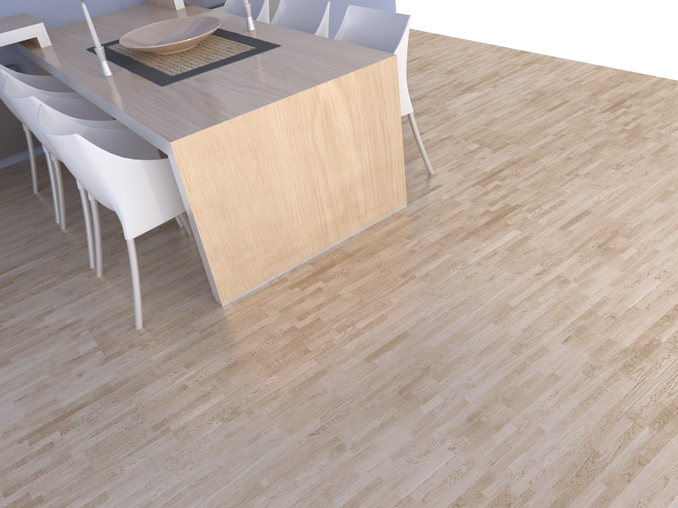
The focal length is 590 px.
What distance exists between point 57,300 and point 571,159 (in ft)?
8.23

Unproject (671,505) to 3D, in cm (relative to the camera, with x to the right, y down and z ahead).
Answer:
(83, 63, 147)

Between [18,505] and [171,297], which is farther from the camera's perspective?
[171,297]

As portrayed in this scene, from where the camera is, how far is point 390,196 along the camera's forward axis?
8.81 feet

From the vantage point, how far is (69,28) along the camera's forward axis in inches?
141

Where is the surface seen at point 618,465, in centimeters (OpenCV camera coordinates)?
(75, 57, 158)

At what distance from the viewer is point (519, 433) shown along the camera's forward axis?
170cm

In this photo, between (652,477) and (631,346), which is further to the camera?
(631,346)

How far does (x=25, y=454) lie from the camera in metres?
1.87

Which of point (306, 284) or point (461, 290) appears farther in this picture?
point (306, 284)

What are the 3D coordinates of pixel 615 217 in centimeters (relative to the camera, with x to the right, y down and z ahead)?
(118, -16, 250)

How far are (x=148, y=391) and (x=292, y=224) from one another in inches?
33.1

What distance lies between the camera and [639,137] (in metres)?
3.04

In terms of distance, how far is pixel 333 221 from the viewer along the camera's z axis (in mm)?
2523

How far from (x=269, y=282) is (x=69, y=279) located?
95 cm

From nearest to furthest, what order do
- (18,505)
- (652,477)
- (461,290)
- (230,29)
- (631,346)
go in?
1. (652,477)
2. (18,505)
3. (631,346)
4. (461,290)
5. (230,29)

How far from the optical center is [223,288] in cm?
231

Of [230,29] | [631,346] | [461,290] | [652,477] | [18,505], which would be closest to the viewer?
[652,477]

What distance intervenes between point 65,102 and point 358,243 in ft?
5.07

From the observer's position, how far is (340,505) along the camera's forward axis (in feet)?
5.21

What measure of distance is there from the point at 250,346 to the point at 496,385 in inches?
34.2

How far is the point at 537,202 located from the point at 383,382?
1.25 meters

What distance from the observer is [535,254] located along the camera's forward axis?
236 centimetres
